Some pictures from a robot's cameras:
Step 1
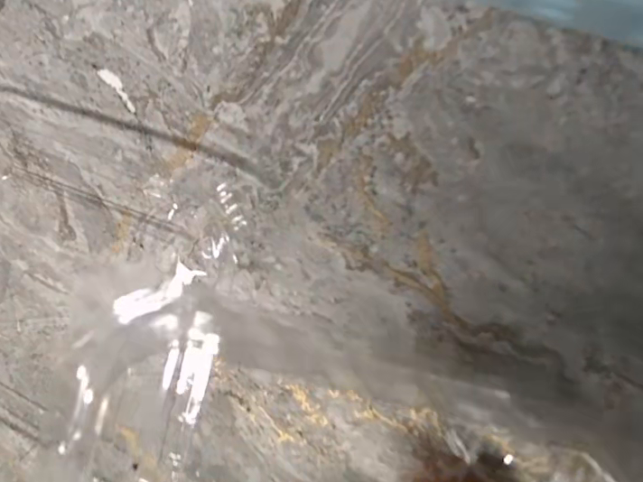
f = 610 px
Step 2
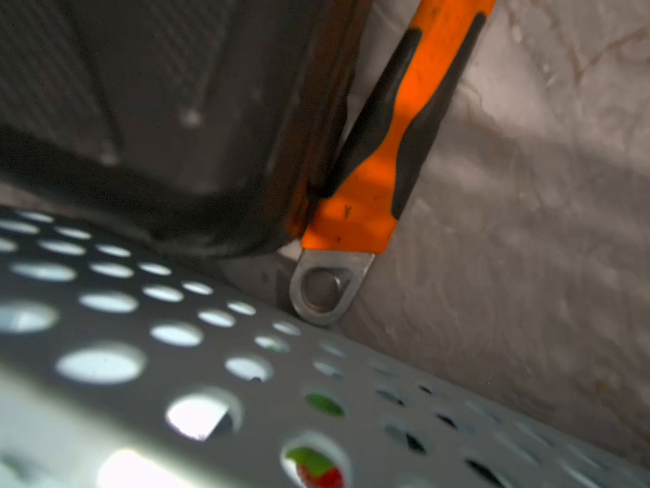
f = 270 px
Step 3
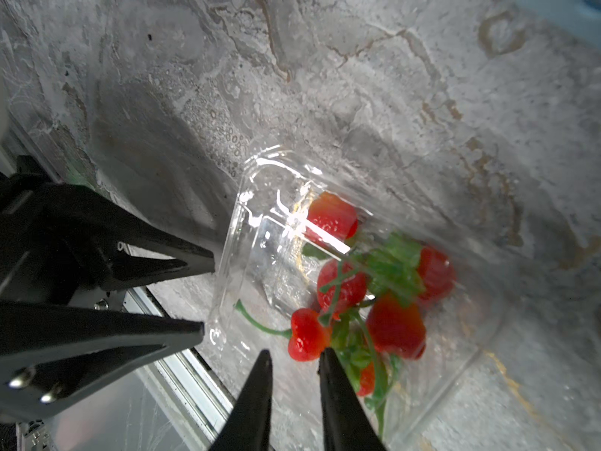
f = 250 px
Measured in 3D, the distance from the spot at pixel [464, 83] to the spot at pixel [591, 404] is 12 cm.
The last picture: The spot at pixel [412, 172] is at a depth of 11 cm.
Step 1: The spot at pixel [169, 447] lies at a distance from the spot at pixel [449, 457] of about 7 cm.
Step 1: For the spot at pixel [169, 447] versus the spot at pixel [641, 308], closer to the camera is the spot at pixel [641, 308].
